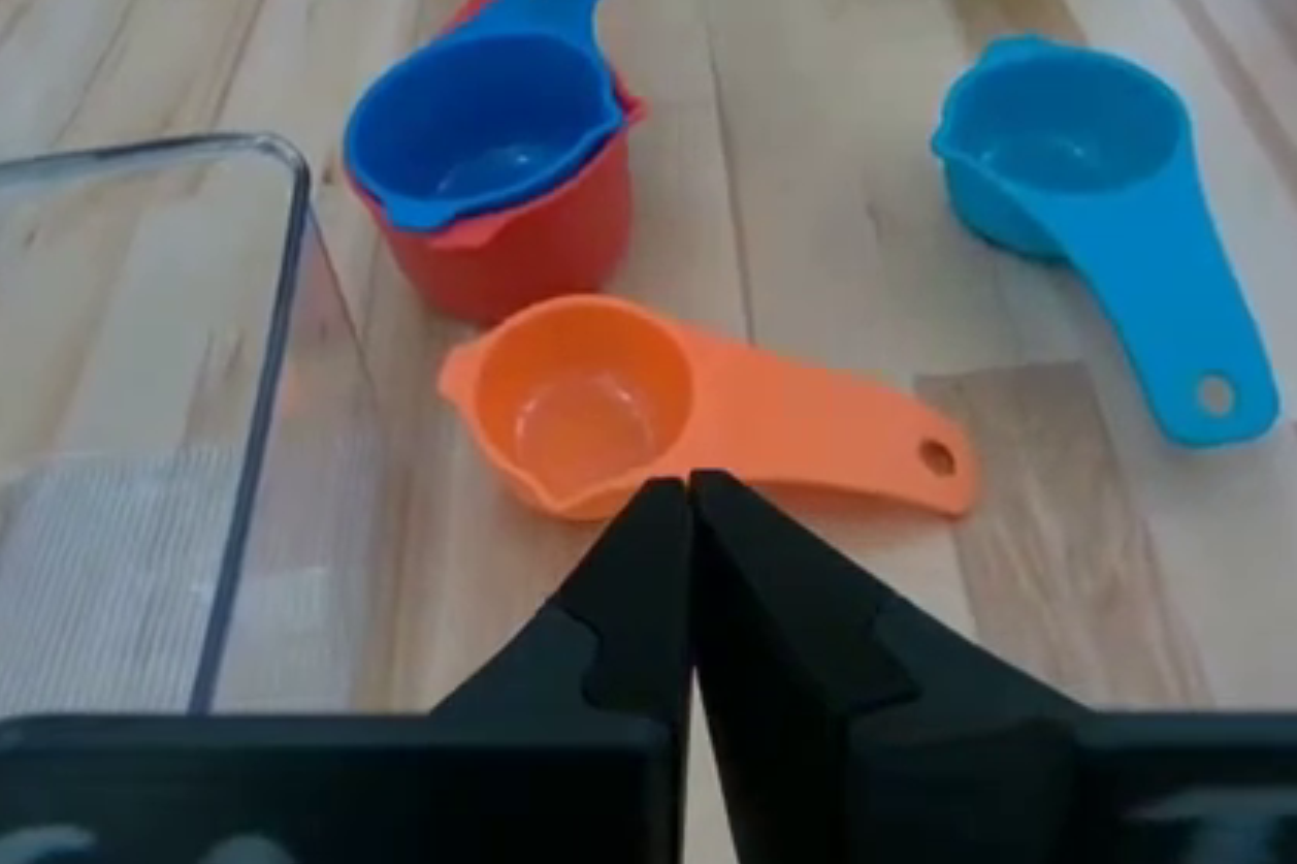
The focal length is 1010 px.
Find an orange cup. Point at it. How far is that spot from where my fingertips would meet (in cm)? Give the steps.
Where the fingertips would meet: pixel (681, 518), depth ≈ 11.0 cm
Orange cup: pixel (611, 397), depth ≈ 28.0 cm
Ahead = object depth - fingertip depth = 28.0 - 11.0 = 17.0 cm
Right of the fingertips ≈ -0.4 cm
Down from the fingertips ≈ -0.4 cm
Total distance = sqrt(ahead^2 + right^2 + down^2) = sqrt(17.0^2 + (-0.4)^2 + (-0.4)^2) = 17.0 cm
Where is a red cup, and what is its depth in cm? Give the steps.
Position in the image: (521, 255)
Edge pixels: (404, 269), (629, 173)
Apparent size = sqrt((629 - 404)^2 + (269 - 173)^2) = 245 px
True size ≈ 7.2 cm
Distance = focal length * true size / apparent size = 1010 * 7.2 / 245 = 29.7 cm
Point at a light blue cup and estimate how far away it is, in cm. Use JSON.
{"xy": [1063, 131], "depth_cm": 30.7}
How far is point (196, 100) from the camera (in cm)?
41.3
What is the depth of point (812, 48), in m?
0.371
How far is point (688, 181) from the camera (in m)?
0.338
